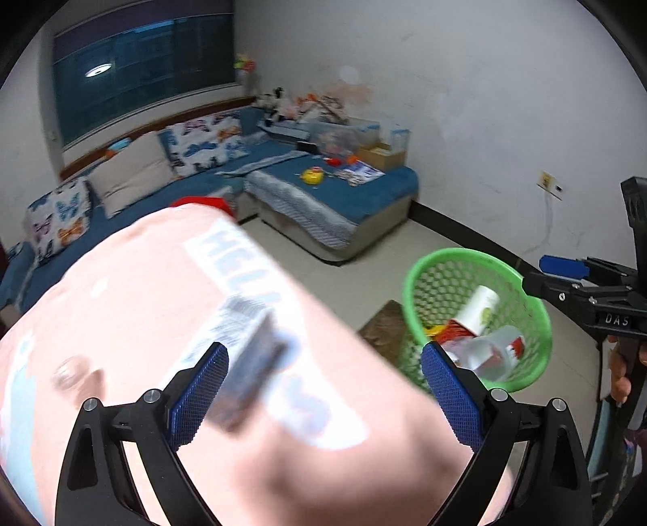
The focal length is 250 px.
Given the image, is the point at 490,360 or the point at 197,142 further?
the point at 197,142

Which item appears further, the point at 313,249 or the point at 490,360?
the point at 313,249

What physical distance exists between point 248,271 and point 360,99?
5.437 feet

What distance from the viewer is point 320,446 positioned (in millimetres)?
172

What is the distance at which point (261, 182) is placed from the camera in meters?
1.337

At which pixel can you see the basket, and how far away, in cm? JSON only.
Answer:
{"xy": [416, 283], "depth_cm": 36.6}

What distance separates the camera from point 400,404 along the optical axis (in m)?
0.197

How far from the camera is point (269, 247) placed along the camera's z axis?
1.432m

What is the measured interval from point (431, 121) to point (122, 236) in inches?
61.17

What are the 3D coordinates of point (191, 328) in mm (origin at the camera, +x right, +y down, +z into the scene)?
(-151, 61, 254)

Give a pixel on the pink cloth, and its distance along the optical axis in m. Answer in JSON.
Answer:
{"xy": [141, 291], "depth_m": 0.291}

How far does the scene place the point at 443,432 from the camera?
0.562ft

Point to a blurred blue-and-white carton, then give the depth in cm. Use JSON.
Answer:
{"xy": [251, 356], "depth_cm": 18.8}

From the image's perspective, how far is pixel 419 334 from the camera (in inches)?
11.05

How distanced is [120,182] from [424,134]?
203.5 cm

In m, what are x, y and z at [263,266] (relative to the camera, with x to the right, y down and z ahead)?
(-0.081, -0.012, 0.333)

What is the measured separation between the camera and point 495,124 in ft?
2.950

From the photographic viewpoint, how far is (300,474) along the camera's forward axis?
153mm

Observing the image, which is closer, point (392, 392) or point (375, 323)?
point (392, 392)

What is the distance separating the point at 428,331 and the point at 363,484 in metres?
0.405
